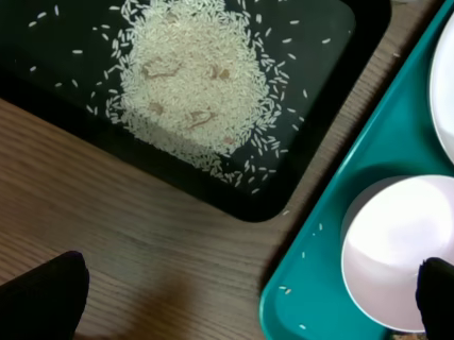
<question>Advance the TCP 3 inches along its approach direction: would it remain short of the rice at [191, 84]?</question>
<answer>yes</answer>
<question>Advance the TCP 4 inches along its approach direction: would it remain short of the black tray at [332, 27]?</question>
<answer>yes</answer>
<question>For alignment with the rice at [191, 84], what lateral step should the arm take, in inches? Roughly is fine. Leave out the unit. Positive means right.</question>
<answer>-2</answer>
